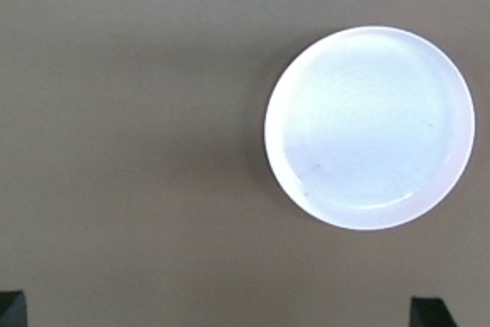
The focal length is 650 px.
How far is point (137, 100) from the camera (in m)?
0.585
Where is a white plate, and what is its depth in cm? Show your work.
Pixel: (369, 130)
Edges: (295, 201), (443, 54)
Apparent span = √((443 - 295)² + (201 - 54)²) = 209 px
Actual span ≈ 18.5 cm
Depth = focal length × actual span / apparent span = 650 × 18.5 / 209 = 57.5 cm
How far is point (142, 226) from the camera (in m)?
0.606
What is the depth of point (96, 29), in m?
0.572
